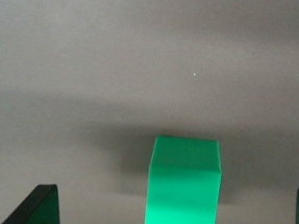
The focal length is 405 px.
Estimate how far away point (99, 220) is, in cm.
21.9
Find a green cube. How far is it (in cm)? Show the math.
Location: (182, 186)
Opposite edges: (147, 181), (220, 188)
Apparent span = sqrt((220 - 147)**2 + (188 - 181)**2) = 73 px
Actual span ~ 3.2 cm
Distance from the camera = focal length * actual span / apparent span = 405 * 3.2 / 73 = 17.8 cm
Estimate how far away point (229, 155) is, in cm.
21.1
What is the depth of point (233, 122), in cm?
20.7
